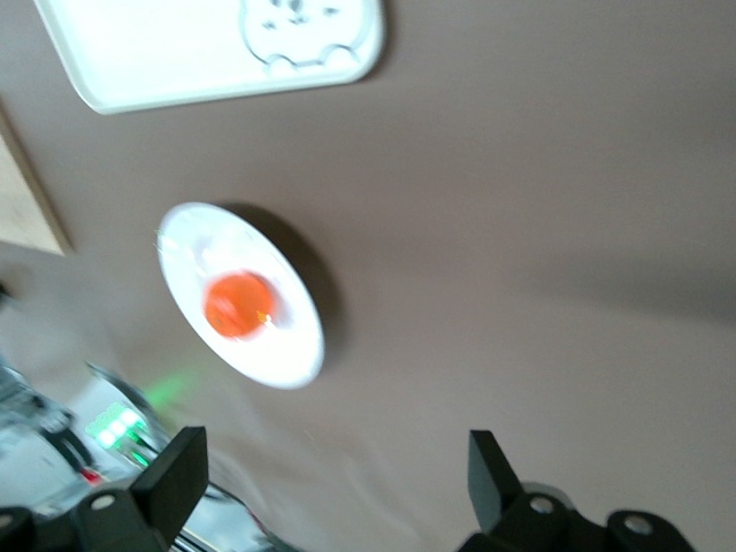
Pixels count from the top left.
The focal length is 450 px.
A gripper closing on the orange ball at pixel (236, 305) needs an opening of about 7.0 cm.
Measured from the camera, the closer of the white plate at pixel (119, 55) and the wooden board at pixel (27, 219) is the white plate.
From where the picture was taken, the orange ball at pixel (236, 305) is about 45.3 cm away.
